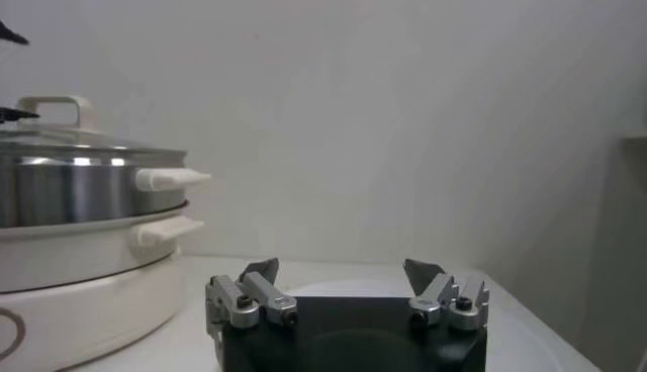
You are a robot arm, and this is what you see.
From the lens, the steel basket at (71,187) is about 31.0 cm away.
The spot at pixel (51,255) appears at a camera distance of 30.8 cm.
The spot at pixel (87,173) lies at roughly 31.9 cm from the camera.
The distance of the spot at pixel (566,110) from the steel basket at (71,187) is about 81.7 cm.
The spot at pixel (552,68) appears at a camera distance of 65.8 cm.
